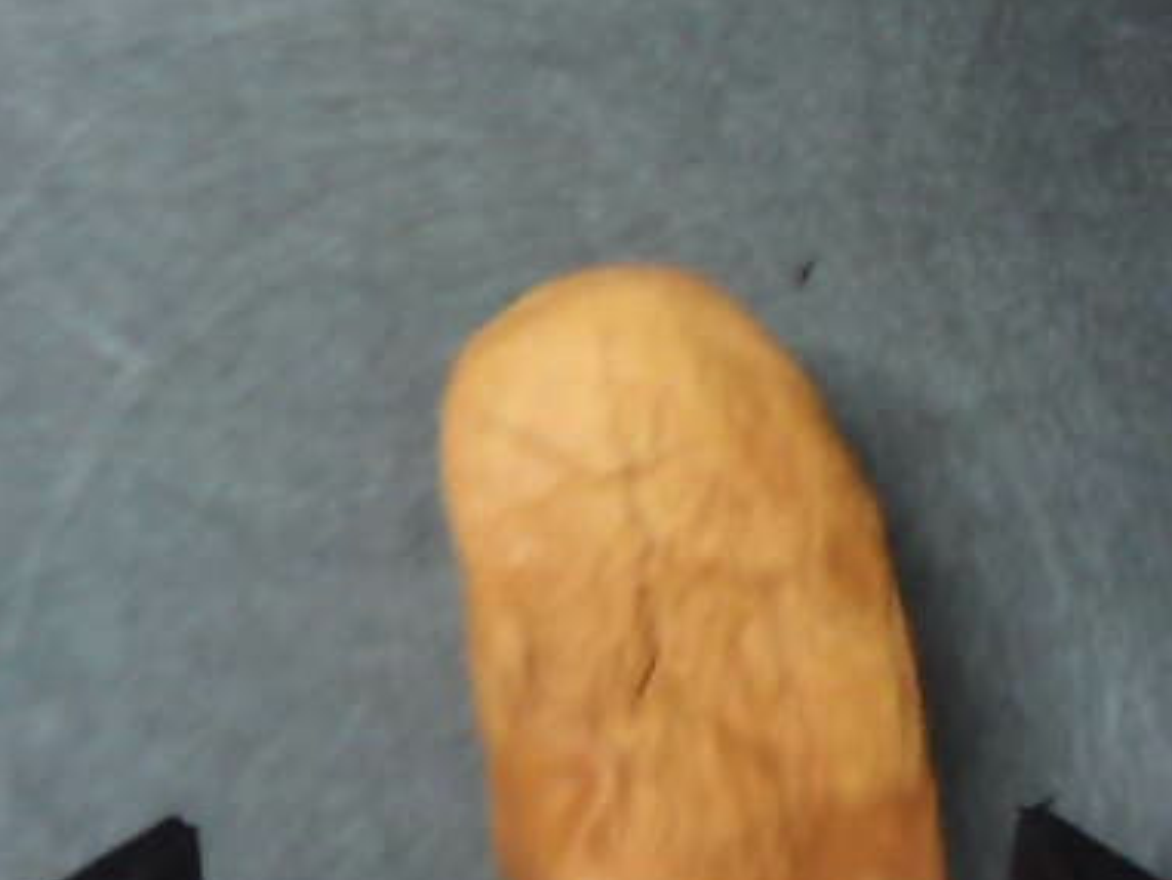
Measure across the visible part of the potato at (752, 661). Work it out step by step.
Real size: about 4.8 cm
Edges: (476, 701), (912, 638)
Apparent size = sqrt((912 - 476)^2 + (701 - 638)^2) = 441 px
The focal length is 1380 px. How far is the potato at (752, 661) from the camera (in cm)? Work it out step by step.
Distance from the camera = focal length * real size / apparent size = 1380 * 4.8 / 441 = 15.0 cm
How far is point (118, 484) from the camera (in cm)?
19.4
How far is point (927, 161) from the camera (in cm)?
20.1
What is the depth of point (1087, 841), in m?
0.114
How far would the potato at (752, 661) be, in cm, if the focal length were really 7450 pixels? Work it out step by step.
Distance from the camera = focal length * real size / apparent size = 7450 * 4.8 / 441 = 81.1 cm
